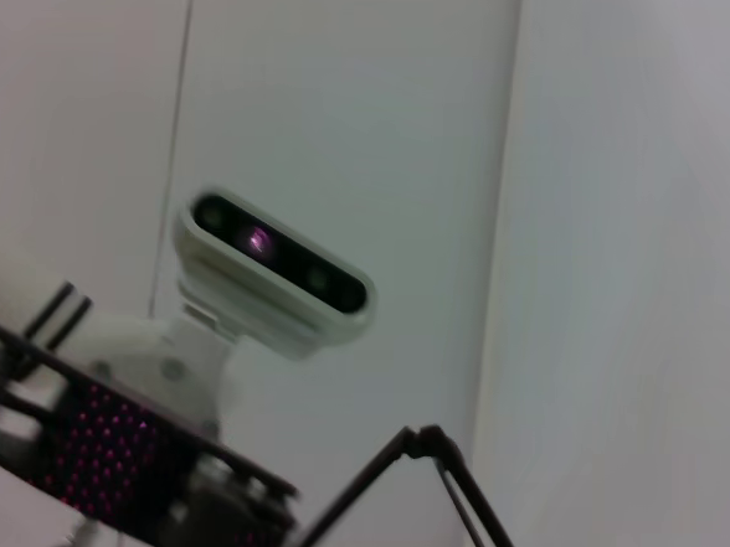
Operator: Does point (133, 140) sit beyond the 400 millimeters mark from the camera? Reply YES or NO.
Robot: YES
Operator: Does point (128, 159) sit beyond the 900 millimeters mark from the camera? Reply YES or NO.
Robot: NO
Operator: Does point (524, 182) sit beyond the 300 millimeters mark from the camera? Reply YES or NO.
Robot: YES
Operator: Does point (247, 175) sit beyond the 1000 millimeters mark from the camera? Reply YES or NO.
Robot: NO
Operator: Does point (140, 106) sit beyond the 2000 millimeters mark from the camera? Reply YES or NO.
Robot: NO
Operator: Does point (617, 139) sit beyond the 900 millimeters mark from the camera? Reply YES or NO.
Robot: NO
